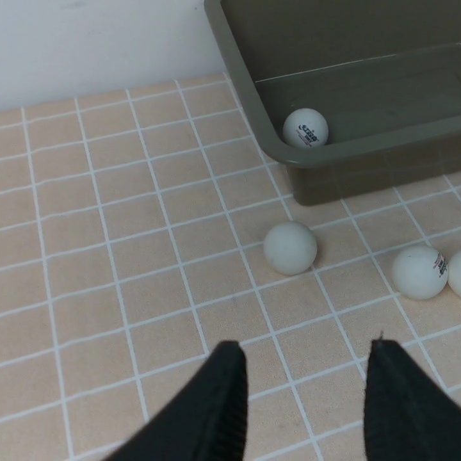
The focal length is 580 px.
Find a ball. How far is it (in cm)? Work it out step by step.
Location: (420, 266)
Edge pixels: (393, 281), (446, 263)
Span in the image = √((446 - 393)² + (281 - 263)²) = 56 px
Actual span ≈ 3.9 cm
Depth = focal length · actual span / span in the image = 580 · 3.9 / 56 = 40.4 cm
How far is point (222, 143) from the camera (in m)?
0.522
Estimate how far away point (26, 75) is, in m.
0.528
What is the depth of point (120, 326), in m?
0.410
